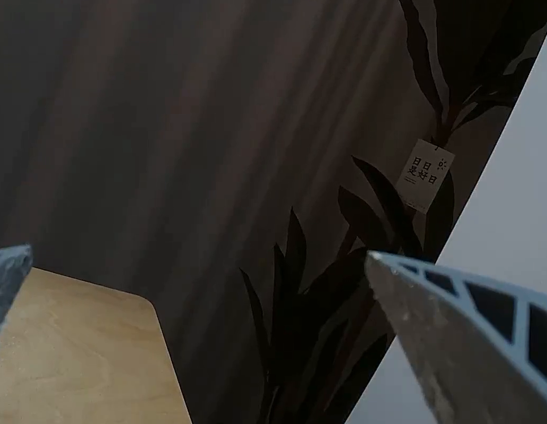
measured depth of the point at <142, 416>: 43.7 cm
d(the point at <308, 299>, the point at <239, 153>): 34.5 cm
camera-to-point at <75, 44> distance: 96.1 cm
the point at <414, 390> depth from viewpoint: 57.5 cm
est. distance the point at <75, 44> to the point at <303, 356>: 80.6 cm
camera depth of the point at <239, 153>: 116.9 cm
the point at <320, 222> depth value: 131.2 cm
